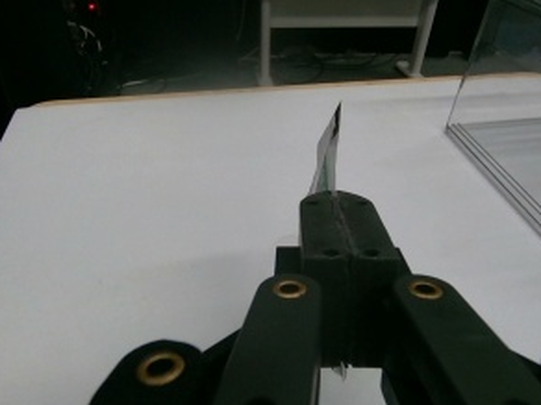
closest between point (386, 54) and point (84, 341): point (84, 341)
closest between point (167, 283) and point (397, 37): point (167, 283)
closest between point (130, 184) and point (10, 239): point (10, 239)
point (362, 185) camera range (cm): 26.7
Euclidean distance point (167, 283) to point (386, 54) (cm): 206.8
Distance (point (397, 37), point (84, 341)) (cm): 209.6
